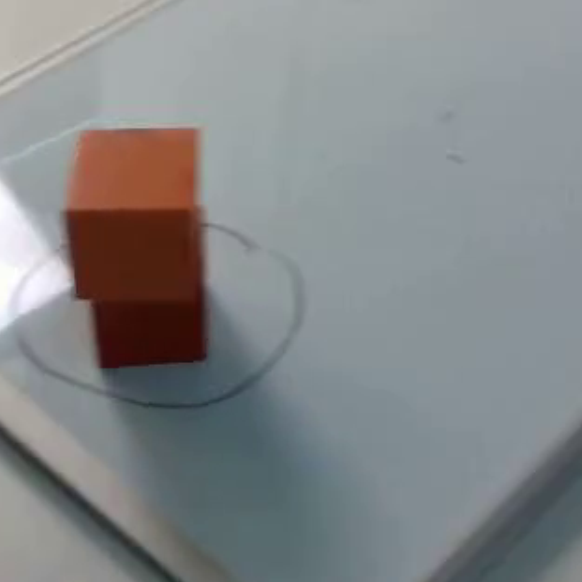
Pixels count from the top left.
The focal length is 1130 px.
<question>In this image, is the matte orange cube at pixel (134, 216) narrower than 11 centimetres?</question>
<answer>Yep</answer>
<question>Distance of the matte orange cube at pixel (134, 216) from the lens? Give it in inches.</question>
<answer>17.1 inches</answer>
